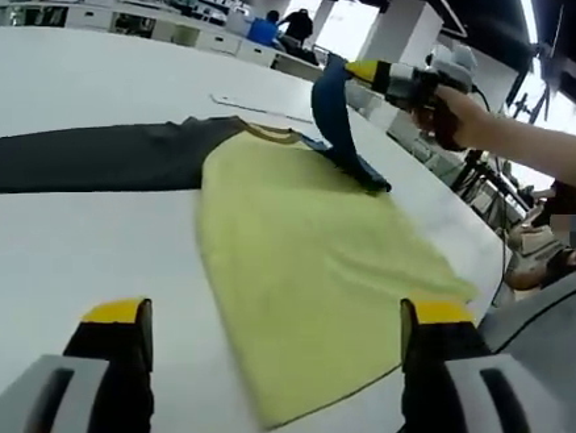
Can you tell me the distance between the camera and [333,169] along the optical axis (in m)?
0.458

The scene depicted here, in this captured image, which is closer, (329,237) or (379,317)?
(379,317)

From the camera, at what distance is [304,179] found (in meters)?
0.388

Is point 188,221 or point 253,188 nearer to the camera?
point 188,221

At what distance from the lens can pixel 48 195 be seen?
0.173 meters

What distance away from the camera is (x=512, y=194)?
2.490 ft

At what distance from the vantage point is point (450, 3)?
274.9 cm

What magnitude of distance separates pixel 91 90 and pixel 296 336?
458 millimetres

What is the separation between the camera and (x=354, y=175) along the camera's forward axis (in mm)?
473

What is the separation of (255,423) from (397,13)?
4.827 m

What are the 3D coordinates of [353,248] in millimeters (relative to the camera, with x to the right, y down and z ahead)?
(74, 37, 311)

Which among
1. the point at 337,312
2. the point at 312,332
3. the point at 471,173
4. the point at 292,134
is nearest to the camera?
the point at 312,332

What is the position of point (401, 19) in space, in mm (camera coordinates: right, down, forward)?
(1828, -2965, 3220)

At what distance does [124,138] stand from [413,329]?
337mm

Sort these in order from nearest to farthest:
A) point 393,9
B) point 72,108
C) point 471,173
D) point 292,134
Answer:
point 72,108 < point 292,134 < point 471,173 < point 393,9

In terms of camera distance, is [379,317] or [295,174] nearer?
[379,317]

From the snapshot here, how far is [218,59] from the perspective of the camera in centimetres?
84.5

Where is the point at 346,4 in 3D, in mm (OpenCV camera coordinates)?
(1367, -4552, 4668)

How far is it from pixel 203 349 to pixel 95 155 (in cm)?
22.4

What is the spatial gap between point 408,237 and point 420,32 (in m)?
4.384

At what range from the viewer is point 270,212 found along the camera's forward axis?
295 mm

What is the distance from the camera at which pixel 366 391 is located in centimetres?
17.7

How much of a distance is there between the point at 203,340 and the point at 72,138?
262 mm
